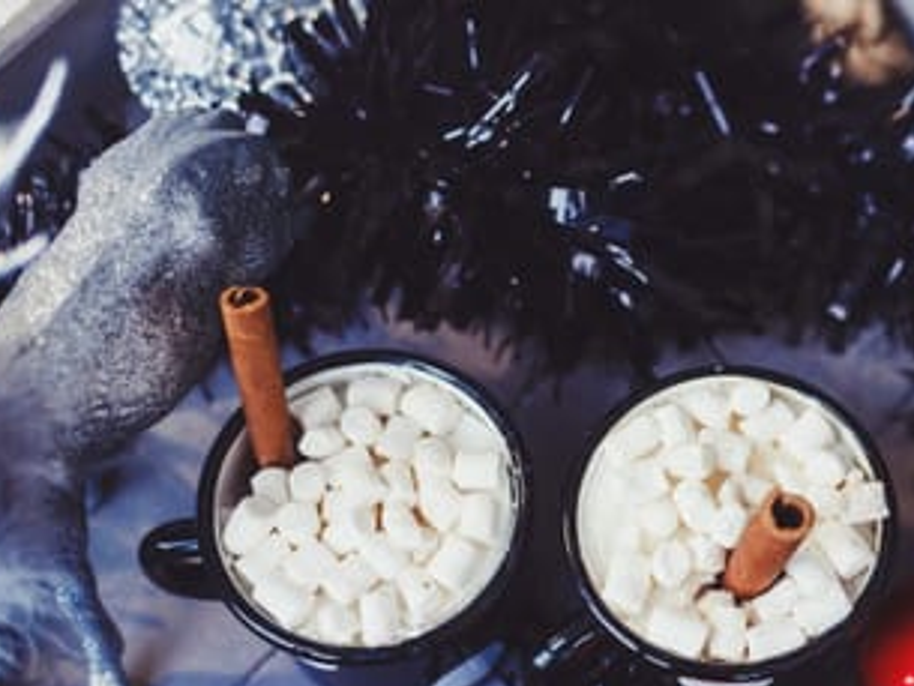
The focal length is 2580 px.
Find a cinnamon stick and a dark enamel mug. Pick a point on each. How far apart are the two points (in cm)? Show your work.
Cinnamon stick: pixel (259, 375), depth ≈ 65.6 cm
Dark enamel mug: pixel (349, 663), depth ≈ 66.8 cm
Offset across the image ≈ 7.7 cm
Depth offset = 66.8 − 65.6 = 1.2 cm
Straight-line distance = √(offset across the image² + depth offset²) = √(7.7² + 1.2²) = 7.8 cm
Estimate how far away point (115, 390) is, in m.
0.668
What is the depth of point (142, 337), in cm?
66.7
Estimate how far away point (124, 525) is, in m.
0.747
